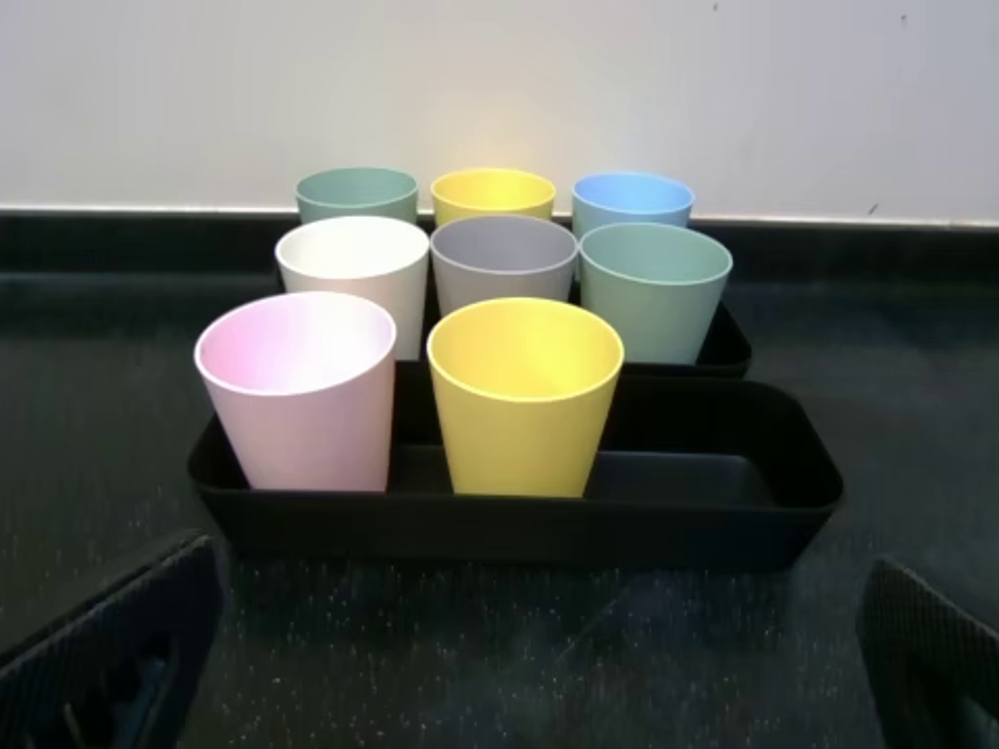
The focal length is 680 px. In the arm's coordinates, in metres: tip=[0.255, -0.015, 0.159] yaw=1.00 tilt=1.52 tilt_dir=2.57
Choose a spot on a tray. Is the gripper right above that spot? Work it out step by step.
Tray: pixel (766, 477)
Going straight down, the gripper lands: below the picture
Error right in the picture ≈ 0.118 m
Error up in the picture ≈ 0.196 m
Picture right, in the arm's axes = (cos(yaw), sin(yaw)) = (cos(1.00), sin(1.00)) = (0.540, 0.841)
Picture up, in the arm's axes = (-sin(yaw), cos(yaw)) = (-0.841, 0.540)
Move = error right × picture right + error up × picture up = 0.118 × (0.540, 0.841) + 0.196 × (-0.841, 0.540) = (-0.101, 0.205) m
New position = tip + move = (0.255, -0.015) + (-0.101, 0.205) = (0.154, 0.190) m
Length of the move = √((-0.101)² + 0.205²) = 0.229 m
Lined up (within 0.02 m)? 0.229 ≥ 0.02, so no
